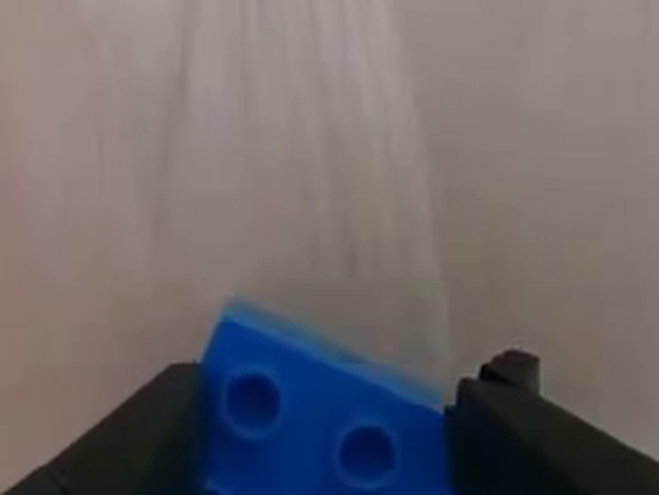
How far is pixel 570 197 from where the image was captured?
4.73 inches

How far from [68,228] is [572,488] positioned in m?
0.07

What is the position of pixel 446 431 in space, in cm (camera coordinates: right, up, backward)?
(1.4, -2.3, -10.6)

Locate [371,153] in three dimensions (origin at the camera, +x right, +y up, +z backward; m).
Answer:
(0.006, 0.013, -0.117)

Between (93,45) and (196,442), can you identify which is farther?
(93,45)

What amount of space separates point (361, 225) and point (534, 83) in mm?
31

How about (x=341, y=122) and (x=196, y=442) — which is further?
(x=341, y=122)

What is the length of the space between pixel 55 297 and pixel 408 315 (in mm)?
51

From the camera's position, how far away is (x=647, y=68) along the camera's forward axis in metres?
0.12

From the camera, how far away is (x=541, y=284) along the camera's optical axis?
0.12 m

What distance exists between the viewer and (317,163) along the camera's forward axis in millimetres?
117

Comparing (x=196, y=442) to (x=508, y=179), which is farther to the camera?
(x=508, y=179)

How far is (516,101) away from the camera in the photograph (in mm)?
118

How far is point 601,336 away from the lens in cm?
12.3

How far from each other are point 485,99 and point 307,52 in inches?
1.00

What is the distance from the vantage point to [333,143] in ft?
0.38

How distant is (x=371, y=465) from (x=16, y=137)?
66 millimetres

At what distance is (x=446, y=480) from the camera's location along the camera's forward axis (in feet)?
0.35

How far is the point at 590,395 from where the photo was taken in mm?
124

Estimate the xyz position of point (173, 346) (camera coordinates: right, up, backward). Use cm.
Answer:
(-2.3, -1.4, -11.9)

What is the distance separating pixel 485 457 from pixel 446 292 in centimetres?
3.3
